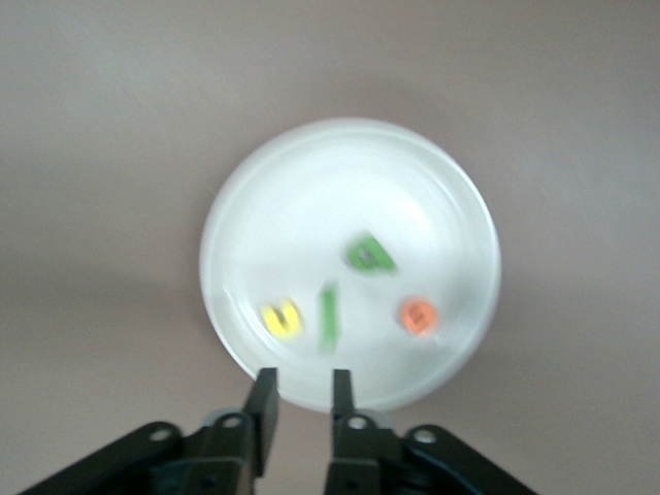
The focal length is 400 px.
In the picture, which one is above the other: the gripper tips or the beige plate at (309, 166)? the beige plate at (309, 166)
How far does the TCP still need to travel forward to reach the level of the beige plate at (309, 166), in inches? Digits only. 4.5
